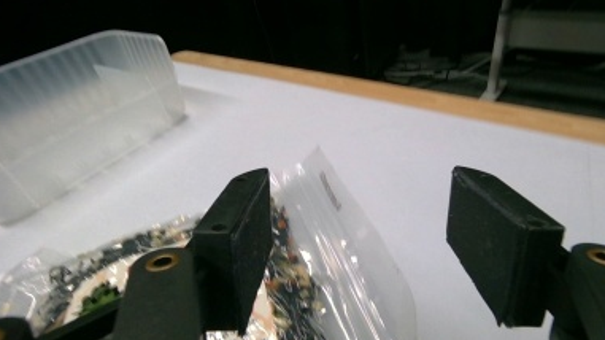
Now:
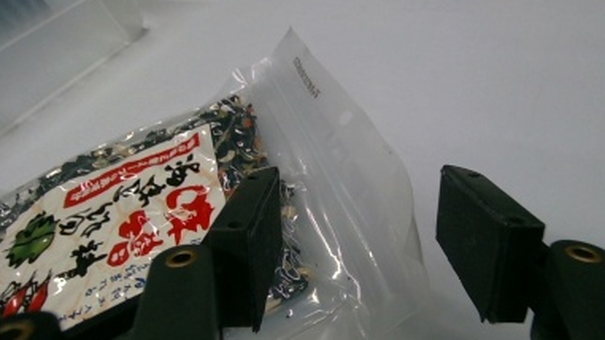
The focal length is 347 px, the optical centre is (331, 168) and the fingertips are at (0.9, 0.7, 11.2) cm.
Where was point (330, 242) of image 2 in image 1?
[350, 334]
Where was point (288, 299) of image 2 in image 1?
out of view
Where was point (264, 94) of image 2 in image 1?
[294, 198]
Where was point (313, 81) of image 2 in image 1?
[336, 196]
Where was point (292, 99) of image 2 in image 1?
[318, 207]
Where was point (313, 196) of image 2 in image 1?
[336, 294]
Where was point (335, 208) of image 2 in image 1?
[353, 305]
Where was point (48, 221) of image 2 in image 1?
[113, 291]
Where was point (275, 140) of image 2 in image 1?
[304, 241]
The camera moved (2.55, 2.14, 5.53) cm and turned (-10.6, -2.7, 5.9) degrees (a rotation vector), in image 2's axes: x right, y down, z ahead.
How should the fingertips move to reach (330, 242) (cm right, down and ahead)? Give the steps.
In image 1: (350, 334)
Lens distortion: small
Without the rotation = (350, 334) rotated by (10.6, 2.7, -5.9) degrees = (377, 258)
Shift in x = 377 - 330 = 47 px
Pixels from centre = 377 - 331 = 46 px
Depth = (focal length × move right - pixels from centre × move ahead) / shift = (347 × 2.55 - 46 × 5.53) / 47 = (884.85 - 254.38) / 47 = 630.47 / 47 = 13.4 cm
Right of the camera = (x - centre x) × depth / focal length = (330 - 331) × 13.4 / 347 = 0.0 cm
Down from the camera = (y - centre y) × depth / focal length = (242 - 168) × 13.4 / 347 = 2.9 cm
From the fingertips = (right, down, depth) - fingertips = (0.0, 2.9, 13.4) - (0.9, 0.7, 11.2) = (-0.9, 2.2, 2.2) cm
Between the fingers? no
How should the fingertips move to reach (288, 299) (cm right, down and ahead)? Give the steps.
In image 1: out of view, so can't triangulate
Depth by eye ≈ 12.4 cm
Right of the camera = (x - centre x) × depth / focal length = (288 - 331) × 12.4 / 347 = -1.5 cm
Down from the camera = (y - centre y) × depth / focal length = (299 - 168) × 12.4 / 347 = 4.7 cm
From the fingertips = (right, down, depth) - fingertips = (-1.5, 4.7, 12.4) - (0.9, 0.7, 11.2) = (-2.4, 4.0, 1.2) cm
Between the fingers? no
